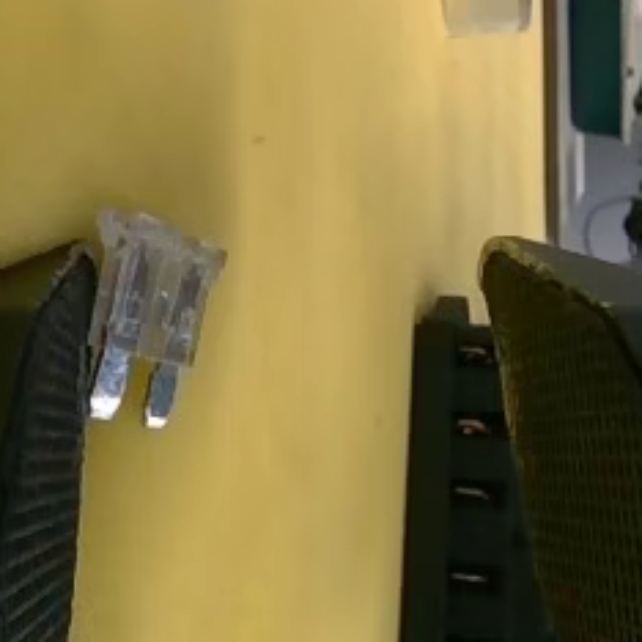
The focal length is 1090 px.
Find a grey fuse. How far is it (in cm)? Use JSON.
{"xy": [155, 308], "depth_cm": 10.5}
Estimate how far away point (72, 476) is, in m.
0.085
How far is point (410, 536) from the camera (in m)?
0.235
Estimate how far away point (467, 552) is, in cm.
23.1
